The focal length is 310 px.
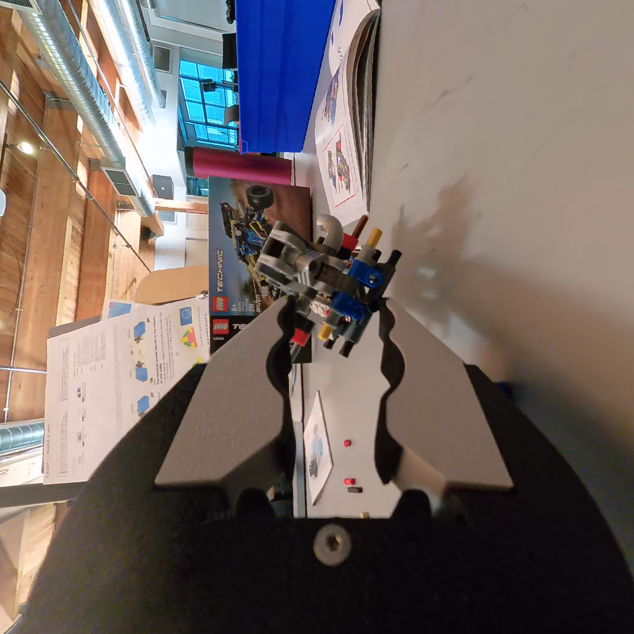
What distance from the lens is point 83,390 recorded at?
1.955ft

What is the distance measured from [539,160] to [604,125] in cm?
1.9

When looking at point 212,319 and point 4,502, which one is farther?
point 4,502

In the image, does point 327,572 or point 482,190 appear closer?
point 327,572

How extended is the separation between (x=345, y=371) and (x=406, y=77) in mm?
226

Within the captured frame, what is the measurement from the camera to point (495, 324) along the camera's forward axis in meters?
0.113

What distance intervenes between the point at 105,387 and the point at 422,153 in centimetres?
63.6

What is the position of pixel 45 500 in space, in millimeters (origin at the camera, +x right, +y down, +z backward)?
(-644, 441, -750)

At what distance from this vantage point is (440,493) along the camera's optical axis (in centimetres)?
6.0

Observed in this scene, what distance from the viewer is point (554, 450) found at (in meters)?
0.064

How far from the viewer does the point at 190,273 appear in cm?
56.8

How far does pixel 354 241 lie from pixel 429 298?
49 mm

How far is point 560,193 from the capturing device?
9.0 cm

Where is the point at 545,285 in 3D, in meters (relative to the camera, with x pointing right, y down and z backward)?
(0.072, -0.010, -0.094)

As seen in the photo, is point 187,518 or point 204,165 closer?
point 187,518

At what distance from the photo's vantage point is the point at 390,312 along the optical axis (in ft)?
0.393

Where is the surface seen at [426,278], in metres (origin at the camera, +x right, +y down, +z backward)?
(0.058, -0.020, -0.161)

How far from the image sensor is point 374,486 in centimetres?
22.4

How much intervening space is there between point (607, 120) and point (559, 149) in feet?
0.042

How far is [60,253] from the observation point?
427.9 cm

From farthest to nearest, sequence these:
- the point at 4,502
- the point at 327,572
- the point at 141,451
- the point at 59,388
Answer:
the point at 4,502, the point at 59,388, the point at 141,451, the point at 327,572

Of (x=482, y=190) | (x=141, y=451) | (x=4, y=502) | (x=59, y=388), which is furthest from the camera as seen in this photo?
(x=4, y=502)
